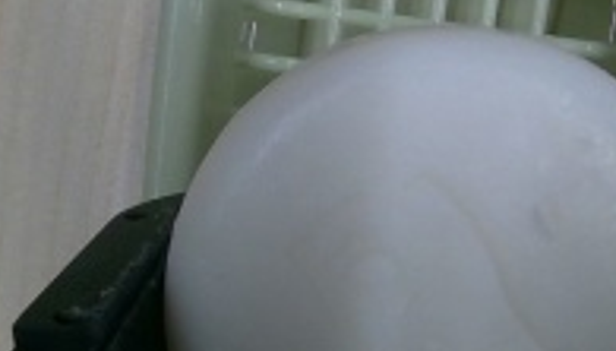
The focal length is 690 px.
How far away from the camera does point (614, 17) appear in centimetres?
11.8

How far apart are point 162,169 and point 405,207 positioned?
0.055 metres

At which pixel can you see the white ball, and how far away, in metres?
(443, 305), 0.066 metres

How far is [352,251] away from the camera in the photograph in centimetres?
6.7

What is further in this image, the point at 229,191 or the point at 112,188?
the point at 112,188

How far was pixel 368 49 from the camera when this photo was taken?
72 mm

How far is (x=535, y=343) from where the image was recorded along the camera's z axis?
2.58 inches

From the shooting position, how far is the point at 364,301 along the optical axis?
0.221ft

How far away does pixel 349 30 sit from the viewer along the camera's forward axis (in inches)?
4.71

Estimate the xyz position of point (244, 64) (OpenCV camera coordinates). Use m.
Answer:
(-0.010, -0.019, 0.118)

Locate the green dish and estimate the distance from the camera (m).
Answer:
(206, 20), 0.107 m

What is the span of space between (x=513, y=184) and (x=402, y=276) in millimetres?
14

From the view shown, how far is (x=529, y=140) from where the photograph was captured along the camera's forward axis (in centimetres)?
6.5

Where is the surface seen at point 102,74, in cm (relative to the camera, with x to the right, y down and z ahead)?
(-4.1, -2.0, 14.4)

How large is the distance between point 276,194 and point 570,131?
0.030 m

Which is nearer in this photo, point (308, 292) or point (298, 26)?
point (308, 292)

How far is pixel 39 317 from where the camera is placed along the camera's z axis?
6.9cm

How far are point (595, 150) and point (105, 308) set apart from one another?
2.00 inches

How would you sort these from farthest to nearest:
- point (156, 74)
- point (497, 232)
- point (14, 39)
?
1. point (14, 39)
2. point (156, 74)
3. point (497, 232)
